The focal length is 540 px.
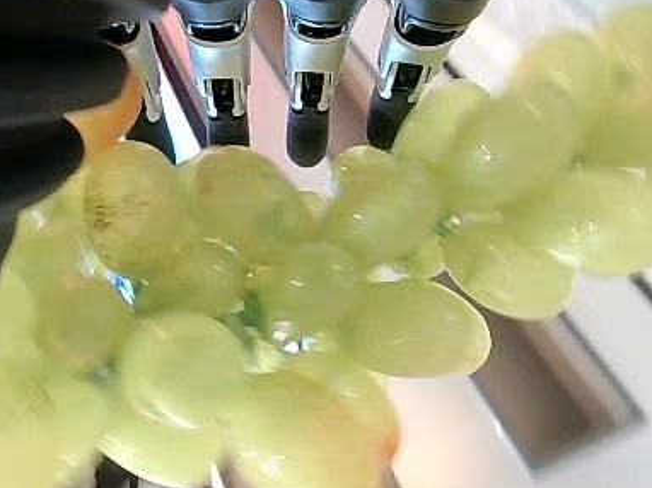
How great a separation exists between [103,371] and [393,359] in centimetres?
5.8

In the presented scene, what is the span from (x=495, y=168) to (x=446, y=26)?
0.104 feet

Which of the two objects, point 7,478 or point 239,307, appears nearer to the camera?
point 7,478

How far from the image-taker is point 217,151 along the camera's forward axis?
0.116m

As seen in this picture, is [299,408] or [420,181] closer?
[299,408]

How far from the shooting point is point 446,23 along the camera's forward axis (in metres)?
0.119

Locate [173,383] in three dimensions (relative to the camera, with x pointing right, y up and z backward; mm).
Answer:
(-28, -25, -93)

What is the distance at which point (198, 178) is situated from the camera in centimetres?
11.1

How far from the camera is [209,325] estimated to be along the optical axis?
95 mm

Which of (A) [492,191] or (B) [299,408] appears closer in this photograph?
(B) [299,408]

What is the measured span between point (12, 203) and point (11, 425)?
0.155 feet

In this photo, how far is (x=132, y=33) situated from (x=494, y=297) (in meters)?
0.091

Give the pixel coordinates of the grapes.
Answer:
[265,297]

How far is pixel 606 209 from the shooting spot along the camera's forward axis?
0.385 ft

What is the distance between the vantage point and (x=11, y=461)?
0.267 ft

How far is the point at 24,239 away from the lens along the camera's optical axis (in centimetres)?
10.1

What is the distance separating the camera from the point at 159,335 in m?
0.094

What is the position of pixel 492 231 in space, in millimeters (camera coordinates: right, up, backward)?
(36, 2, -123)
